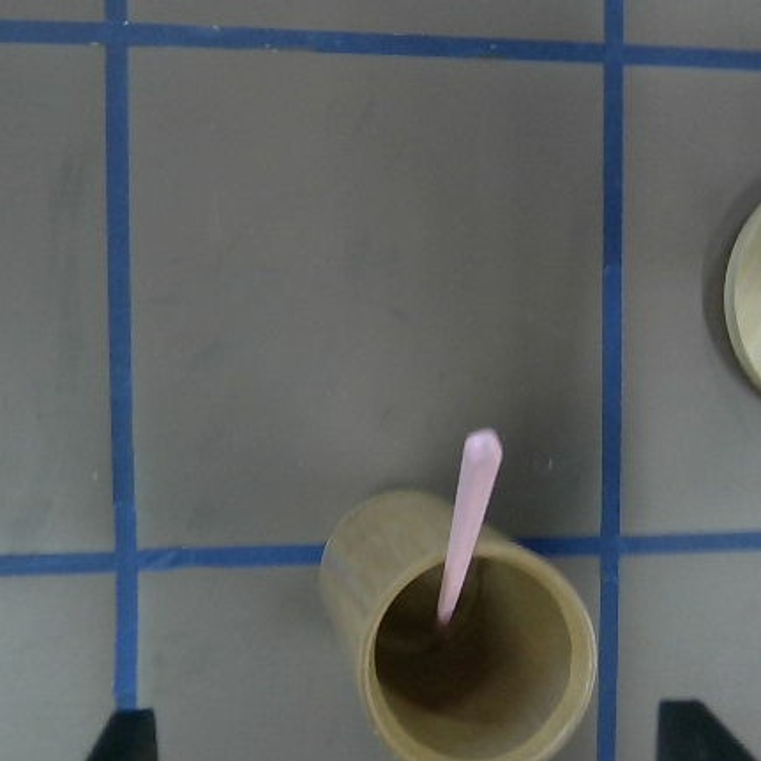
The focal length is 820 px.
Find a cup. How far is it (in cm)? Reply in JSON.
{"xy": [475, 701], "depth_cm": 32.6}
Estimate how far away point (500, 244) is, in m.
0.40
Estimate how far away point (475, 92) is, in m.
0.39
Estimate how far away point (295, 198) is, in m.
0.38
